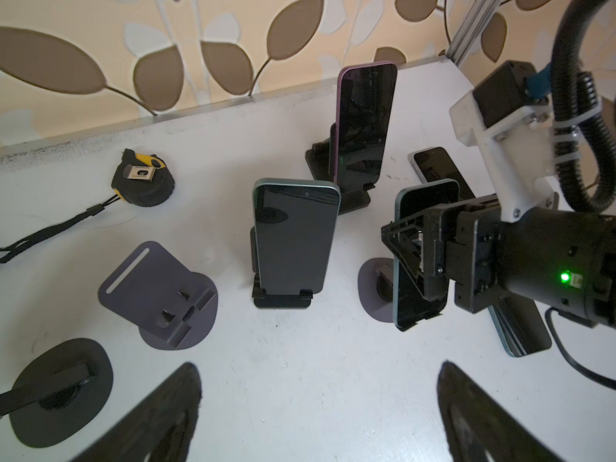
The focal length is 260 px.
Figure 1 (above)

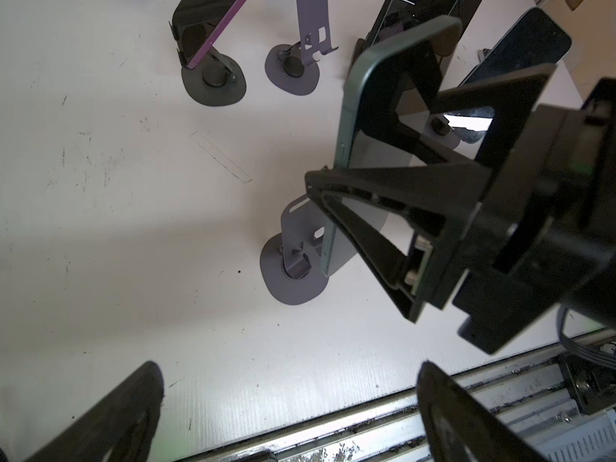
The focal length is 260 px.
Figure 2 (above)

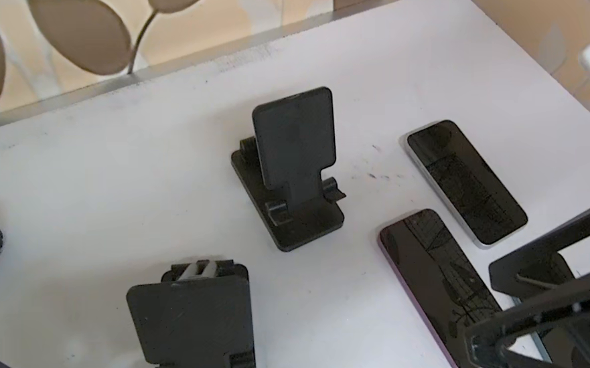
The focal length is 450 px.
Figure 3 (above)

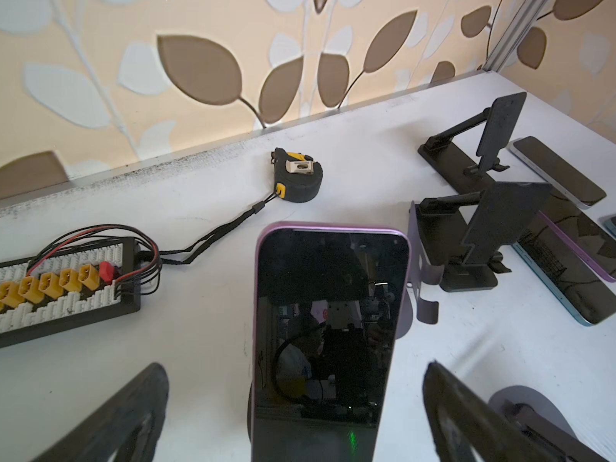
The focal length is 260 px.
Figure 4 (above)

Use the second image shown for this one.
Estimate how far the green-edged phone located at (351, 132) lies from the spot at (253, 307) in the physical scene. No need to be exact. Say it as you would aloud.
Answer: Two hundred twenty-eight millimetres
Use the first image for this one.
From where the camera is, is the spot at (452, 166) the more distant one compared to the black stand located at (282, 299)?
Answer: Yes
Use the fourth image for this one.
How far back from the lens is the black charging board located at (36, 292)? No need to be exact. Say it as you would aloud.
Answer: Two hundred five millimetres
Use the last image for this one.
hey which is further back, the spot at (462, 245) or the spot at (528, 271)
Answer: The spot at (528, 271)
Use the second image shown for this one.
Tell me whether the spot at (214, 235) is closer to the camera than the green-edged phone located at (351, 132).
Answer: No
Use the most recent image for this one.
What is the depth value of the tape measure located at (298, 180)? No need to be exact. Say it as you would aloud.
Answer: Three hundred ten millimetres
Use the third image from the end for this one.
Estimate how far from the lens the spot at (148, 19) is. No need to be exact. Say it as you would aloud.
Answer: Three hundred thirty-seven millimetres
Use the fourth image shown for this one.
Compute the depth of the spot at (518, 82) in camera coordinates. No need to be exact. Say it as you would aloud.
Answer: Seven hundred two millimetres
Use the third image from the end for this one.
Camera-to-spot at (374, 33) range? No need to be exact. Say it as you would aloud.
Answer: Three hundred fifty-one millimetres
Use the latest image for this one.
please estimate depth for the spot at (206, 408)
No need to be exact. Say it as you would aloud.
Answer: Two hundred two millimetres
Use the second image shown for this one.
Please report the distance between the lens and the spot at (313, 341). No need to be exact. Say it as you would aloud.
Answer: Two hundred ninety-four millimetres
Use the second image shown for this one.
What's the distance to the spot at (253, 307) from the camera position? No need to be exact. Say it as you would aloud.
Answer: Two hundred eighty-four millimetres
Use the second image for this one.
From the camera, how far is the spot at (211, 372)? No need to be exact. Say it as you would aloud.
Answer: Two hundred fifty-five millimetres
